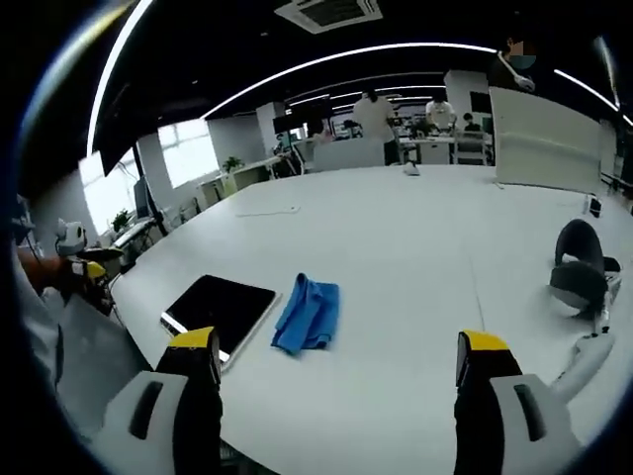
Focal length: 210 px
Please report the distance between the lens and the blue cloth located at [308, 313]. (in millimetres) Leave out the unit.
240

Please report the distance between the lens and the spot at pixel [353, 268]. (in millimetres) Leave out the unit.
324

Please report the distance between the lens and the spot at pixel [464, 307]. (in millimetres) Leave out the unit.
206

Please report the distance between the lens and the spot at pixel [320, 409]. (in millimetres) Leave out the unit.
144

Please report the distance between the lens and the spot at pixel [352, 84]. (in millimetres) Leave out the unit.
4491

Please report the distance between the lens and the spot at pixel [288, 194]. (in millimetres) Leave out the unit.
822

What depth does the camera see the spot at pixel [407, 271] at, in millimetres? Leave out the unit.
291

